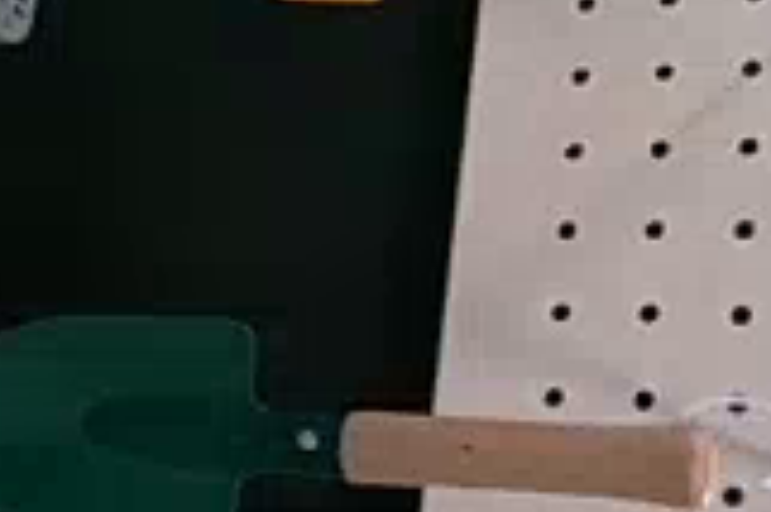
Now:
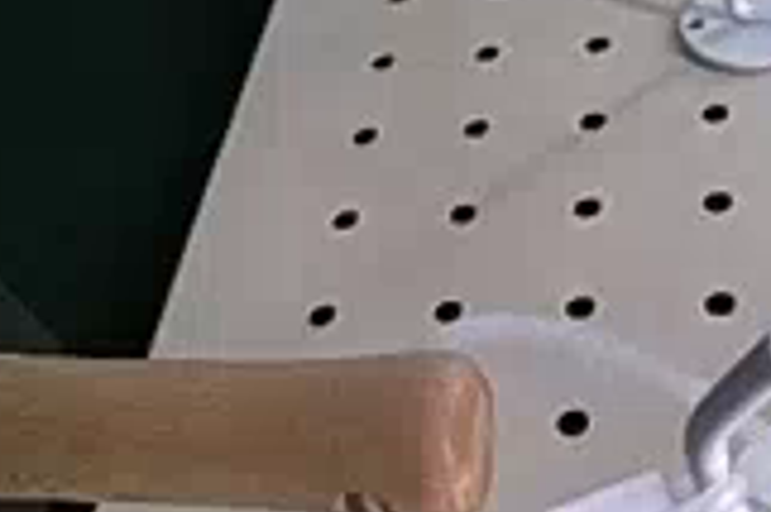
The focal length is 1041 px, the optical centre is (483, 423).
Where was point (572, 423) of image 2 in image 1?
[740, 315]
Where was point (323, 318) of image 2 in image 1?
[567, 232]
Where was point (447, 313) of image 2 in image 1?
[654, 230]
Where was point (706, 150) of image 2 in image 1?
out of view
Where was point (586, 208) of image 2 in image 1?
[748, 146]
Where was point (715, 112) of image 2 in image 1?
out of view
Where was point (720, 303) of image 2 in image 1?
out of view
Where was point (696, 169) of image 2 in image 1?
out of view
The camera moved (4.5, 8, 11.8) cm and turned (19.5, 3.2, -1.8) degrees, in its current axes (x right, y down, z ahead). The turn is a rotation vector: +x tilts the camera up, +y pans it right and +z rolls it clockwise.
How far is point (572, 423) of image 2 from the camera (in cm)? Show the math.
In image 1: (740, 315)
Lens distortion: small
Corrected for the turn = (740, 315) rotated by (-19.5, -3.2, 1.8) degrees = (682, 681)
Parallax in y = 681 - 423 = 258 px
Pixels from centre = 681 - 423 = 258 px
Depth = (focal length * move down - pixels from centre * move ahead) / parallax = (1041 * 8 - 258 * 11.8) / 258 = (8328 - 3044.4) / 258 = 5283.6 / 258 = 20.5 cm
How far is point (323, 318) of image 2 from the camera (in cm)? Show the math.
In image 1: (567, 232)
Lens distortion: small
Corrected for the turn = (567, 232) rotated by (-19.5, -3.2, 1.8) degrees = (508, 592)
Parallax in y = 592 - 318 = 274 px
Pixels from centre = 592 - 423 = 169 px
Depth = (focal length * move down - pixels from centre * move ahead) / parallax = (1041 * 8 - 169 * 11.8) / 274 = (8328 - 1994.2) / 274 = 6333.8 / 274 = 23.1 cm
